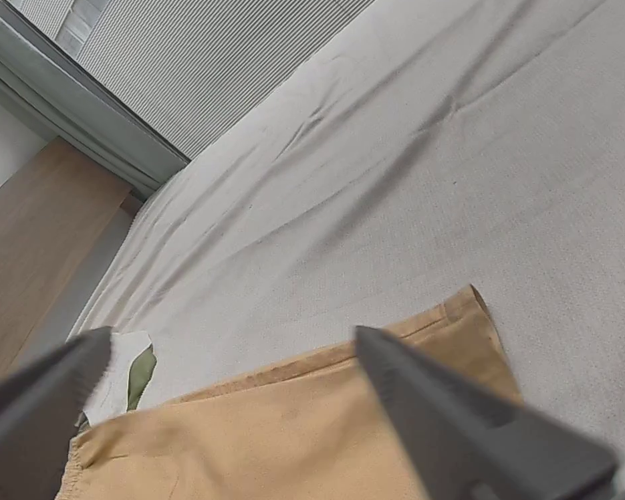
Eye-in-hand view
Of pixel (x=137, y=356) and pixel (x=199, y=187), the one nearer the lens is pixel (x=137, y=356).
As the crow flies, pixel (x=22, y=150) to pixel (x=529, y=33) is 61.0 inches.
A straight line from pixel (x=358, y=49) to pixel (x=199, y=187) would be 20.3 inches long.
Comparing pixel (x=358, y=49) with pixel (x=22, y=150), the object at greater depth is pixel (x=22, y=150).
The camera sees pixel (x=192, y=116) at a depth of 45.2 inches.
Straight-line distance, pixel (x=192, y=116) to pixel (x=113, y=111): 11.9 inches.
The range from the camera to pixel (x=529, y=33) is 11.2 inches.
